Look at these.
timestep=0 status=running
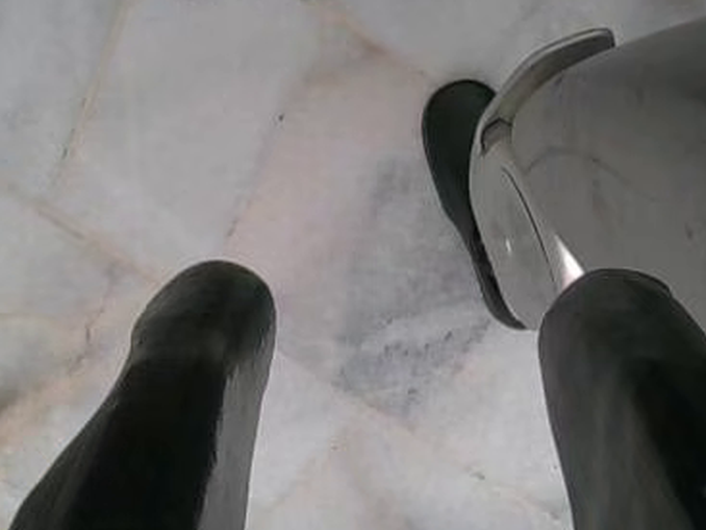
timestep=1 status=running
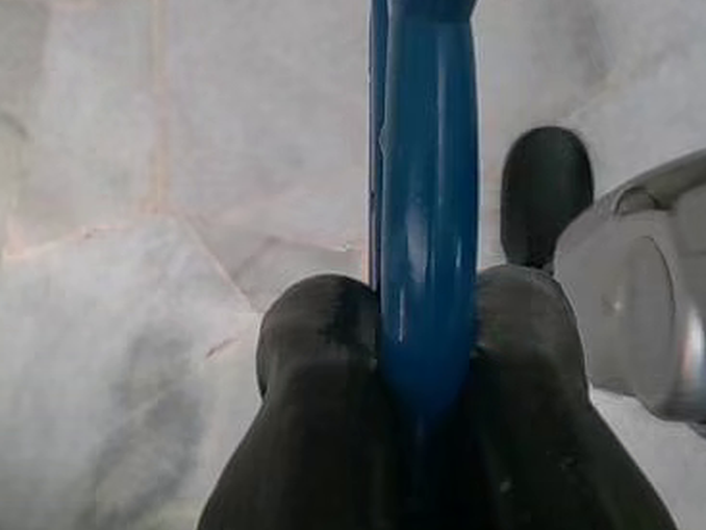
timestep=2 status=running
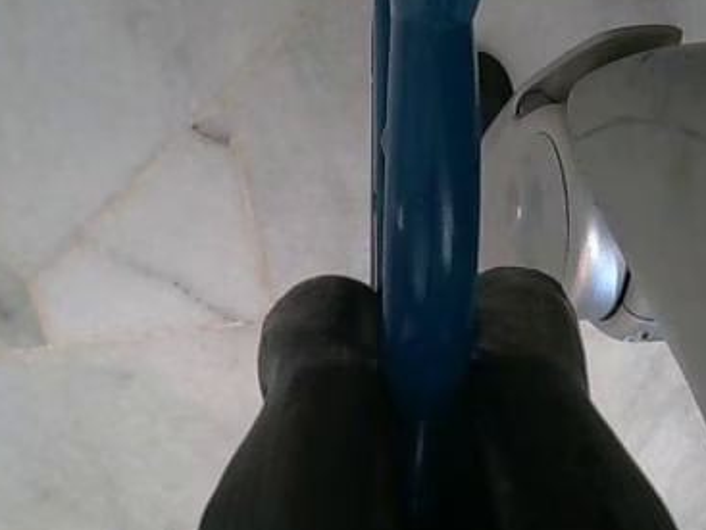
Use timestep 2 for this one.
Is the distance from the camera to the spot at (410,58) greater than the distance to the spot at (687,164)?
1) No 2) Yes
1) No
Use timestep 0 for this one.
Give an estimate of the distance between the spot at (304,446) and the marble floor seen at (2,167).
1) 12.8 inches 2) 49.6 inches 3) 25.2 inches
1) 12.8 inches
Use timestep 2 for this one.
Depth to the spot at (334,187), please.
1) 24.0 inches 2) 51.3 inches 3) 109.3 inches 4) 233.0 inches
1) 24.0 inches
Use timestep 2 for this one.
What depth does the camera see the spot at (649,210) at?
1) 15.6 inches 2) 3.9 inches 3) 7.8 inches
3) 7.8 inches
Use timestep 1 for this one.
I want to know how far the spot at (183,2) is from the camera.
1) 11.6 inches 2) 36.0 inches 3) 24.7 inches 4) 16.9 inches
3) 24.7 inches
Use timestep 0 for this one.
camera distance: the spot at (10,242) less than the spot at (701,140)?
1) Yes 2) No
2) No
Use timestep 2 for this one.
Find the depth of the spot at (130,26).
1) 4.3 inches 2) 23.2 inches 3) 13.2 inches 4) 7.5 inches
2) 23.2 inches
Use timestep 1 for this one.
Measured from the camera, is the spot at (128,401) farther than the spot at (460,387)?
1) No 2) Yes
2) Yes
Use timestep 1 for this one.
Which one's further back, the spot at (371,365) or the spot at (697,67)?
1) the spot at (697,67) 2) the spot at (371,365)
1) the spot at (697,67)
